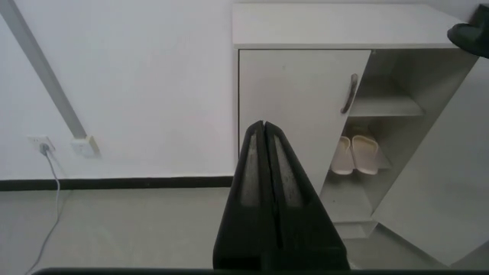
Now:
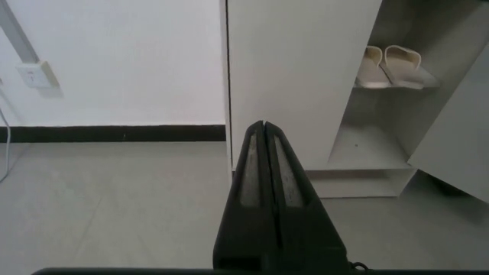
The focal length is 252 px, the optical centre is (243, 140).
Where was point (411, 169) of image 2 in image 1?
[374, 222]
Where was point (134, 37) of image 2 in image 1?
[162, 121]
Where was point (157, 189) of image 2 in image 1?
[179, 233]
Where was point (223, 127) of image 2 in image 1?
[230, 177]
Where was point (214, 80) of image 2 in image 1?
[223, 147]
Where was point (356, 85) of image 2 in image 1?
[330, 171]
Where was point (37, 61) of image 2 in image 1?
[86, 136]
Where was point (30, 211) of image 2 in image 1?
[83, 253]
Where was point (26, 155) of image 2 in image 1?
[70, 201]
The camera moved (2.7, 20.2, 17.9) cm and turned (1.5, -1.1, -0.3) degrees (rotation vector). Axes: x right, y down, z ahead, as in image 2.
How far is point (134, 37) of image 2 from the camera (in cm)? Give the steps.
Same point in image 1: (162, 121)
Lens distortion: small
Corrected for the turn = (162, 121) rotated by (-1.5, 1.1, 0.3) degrees = (168, 127)
Shift in y = 127 − 37 = 90 px
Pixels from centre = 127 − 140 = -13 px
Depth = (focal length × move down − pixels from centre × move ahead) / shift = (252 × 20.2 − (-13) × 17.9) / 90 = (5090.4 − (-232.7)) / 90 = 5323.1 / 90 = 59.1 cm
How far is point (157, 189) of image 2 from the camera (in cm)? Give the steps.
Same point in image 1: (179, 233)
Lens distortion: small
Corrected for the turn = (179, 233) rotated by (-1.5, 1.1, 0.3) degrees = (183, 240)
Shift in y = 240 − 189 = 51 px
Pixels from centre = 240 − 140 = 100 px
Depth = (focal length × move down − pixels from centre × move ahead) / shift = (252 × 20.2 − 100 × 17.9) / 51 = (5090.4 − 1790) / 51 = 3300.4 / 51 = 64.7 cm
